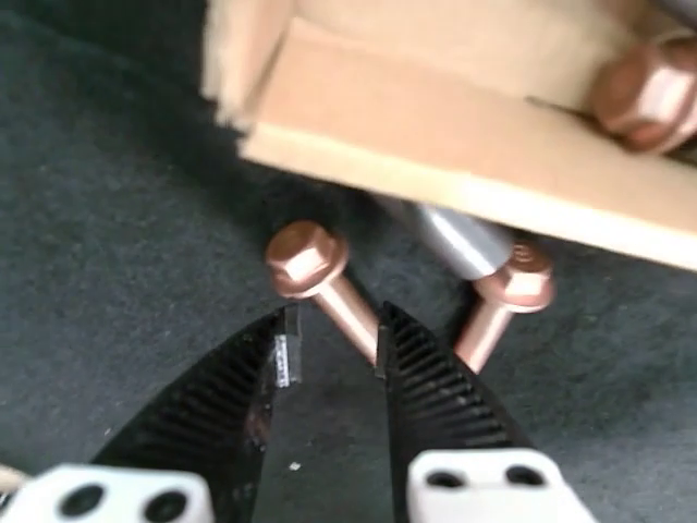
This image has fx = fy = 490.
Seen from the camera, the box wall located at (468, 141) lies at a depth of 8.1 centimetres.
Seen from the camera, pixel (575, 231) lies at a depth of 7.6 centimetres.
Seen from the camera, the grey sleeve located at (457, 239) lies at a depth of 10.8 centimetres.
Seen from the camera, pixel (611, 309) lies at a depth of 12.9 centimetres.
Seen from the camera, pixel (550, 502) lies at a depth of 7.0 centimetres.
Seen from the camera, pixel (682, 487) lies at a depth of 16.8 centimetres.
